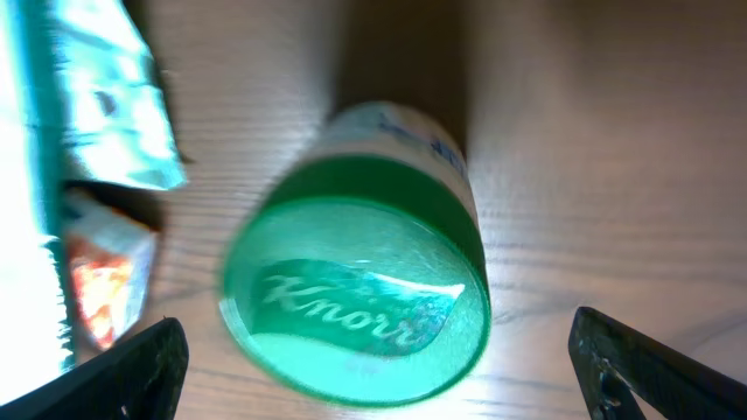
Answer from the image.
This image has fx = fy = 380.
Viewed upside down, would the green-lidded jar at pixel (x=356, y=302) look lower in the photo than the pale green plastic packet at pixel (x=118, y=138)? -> no
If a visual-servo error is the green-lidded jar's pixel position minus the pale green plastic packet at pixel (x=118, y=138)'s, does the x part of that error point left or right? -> right
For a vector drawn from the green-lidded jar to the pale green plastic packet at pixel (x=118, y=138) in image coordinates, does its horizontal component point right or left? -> left
